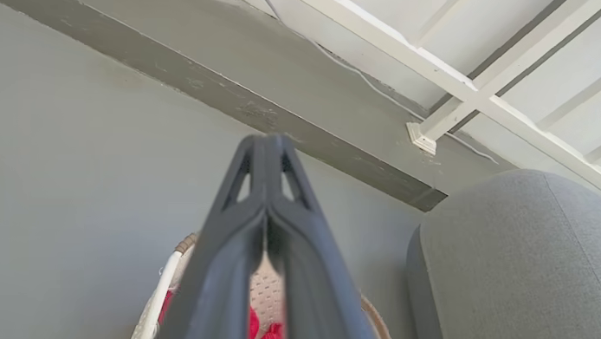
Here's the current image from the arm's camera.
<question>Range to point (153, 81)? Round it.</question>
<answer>Maybe 71 cm.</answer>
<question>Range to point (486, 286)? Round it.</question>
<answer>Maybe 60 cm.</answer>
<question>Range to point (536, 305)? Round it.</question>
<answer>Maybe 54 cm.</answer>
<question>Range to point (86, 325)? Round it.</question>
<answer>Maybe 45 cm.</answer>
